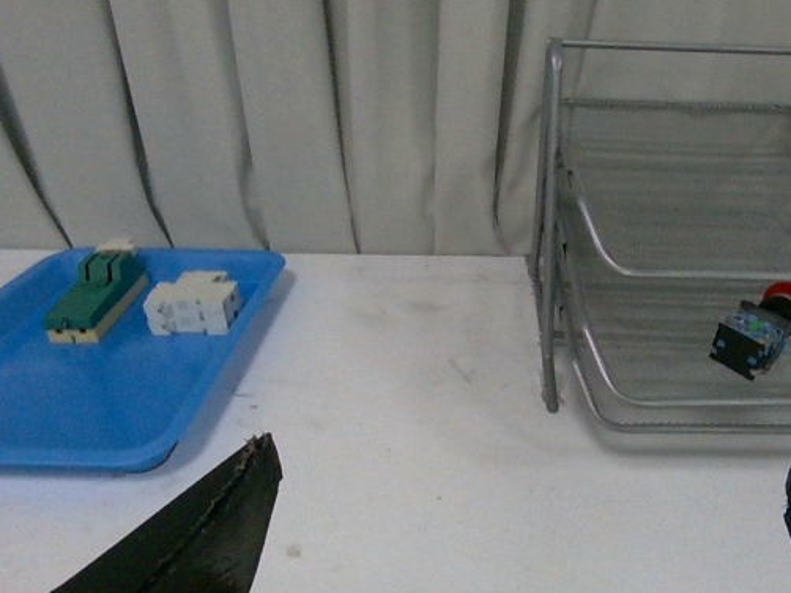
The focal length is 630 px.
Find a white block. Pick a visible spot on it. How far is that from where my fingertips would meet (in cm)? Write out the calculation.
Where the fingertips would meet: pixel (521, 446), depth ≈ 10.2 cm
White block: pixel (191, 306), depth ≈ 58.8 cm
Forward = object depth - fingertip depth = 58.8 - 10.2 = 48.6 cm
Right of the fingertips ≈ -26.6 cm
Down from the fingertips ≈ -2.8 cm
Straight-line distance = sqrt(forward^2 + right^2 + down^2) = sqrt(48.6^2 + (-26.6)^2 + (-2.8)^2) = 55.5 cm
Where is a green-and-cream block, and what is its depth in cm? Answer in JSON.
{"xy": [93, 294], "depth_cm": 60.7}
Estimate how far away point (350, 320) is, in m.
0.63
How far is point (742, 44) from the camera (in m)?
0.59
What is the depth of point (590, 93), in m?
0.63
